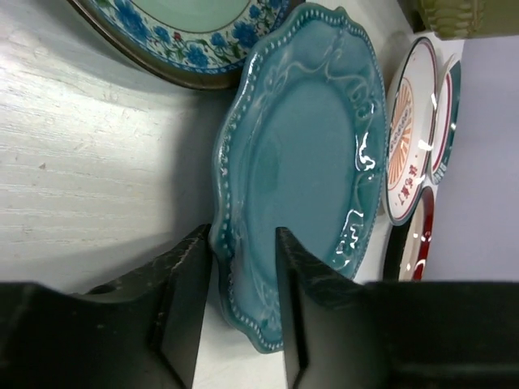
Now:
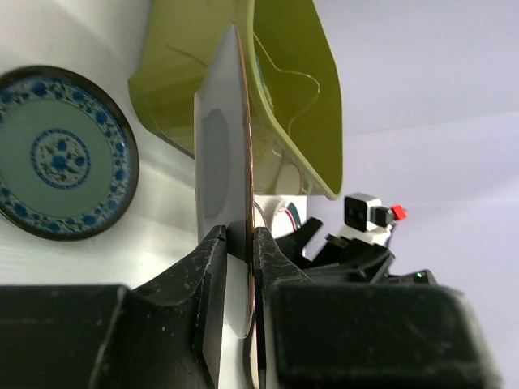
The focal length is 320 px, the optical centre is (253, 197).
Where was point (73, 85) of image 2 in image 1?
out of view
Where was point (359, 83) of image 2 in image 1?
out of view
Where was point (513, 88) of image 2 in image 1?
out of view
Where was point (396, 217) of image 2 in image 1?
out of view
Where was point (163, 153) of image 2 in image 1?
out of view
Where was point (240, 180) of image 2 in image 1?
moved
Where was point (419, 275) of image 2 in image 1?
out of view
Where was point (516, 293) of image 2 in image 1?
out of view
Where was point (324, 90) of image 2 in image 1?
out of view
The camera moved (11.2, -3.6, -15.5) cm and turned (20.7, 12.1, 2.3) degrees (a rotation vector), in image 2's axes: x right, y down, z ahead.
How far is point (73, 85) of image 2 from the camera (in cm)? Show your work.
In image 1: out of view, so can't triangulate
Depth ≈ 28.7 cm
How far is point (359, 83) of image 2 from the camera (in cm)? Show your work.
In image 1: out of view, so can't triangulate
Depth ≈ 79.3 cm
